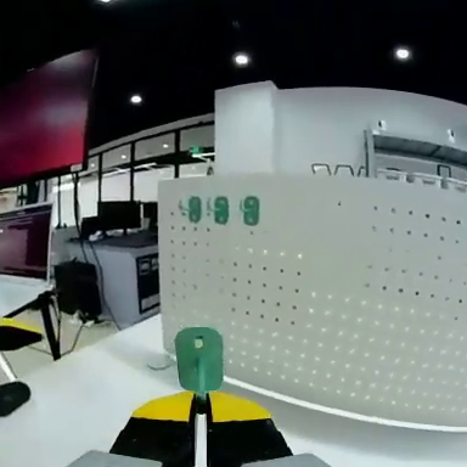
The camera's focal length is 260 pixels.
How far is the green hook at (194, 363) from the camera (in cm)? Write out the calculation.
Physical span: about 2.5 cm
Opposite edges: (176, 363), (223, 363)
Span in the image = 223 - 176 = 47 px
Depth = focal length * physical span / span in the image = 260 * 2.5 / 47 = 13.8 cm
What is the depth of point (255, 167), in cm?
246.7
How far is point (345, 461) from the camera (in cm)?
24.6
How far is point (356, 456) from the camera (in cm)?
24.9
